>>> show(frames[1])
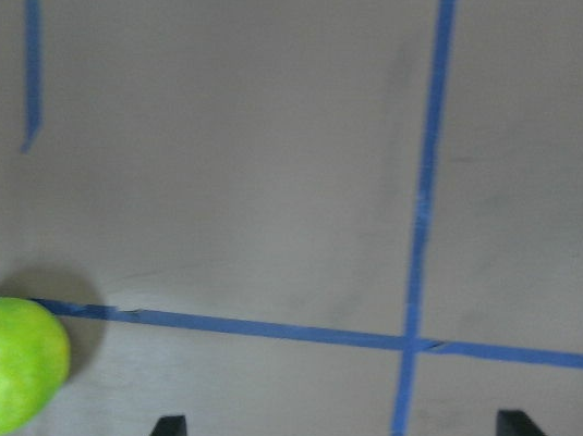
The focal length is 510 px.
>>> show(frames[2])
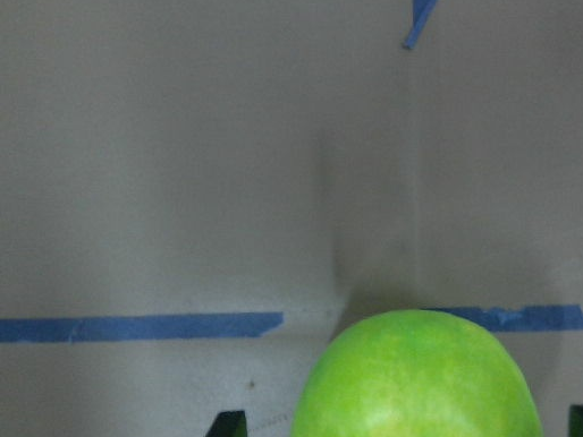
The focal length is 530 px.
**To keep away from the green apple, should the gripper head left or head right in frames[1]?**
right

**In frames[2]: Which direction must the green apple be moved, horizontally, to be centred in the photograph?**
left

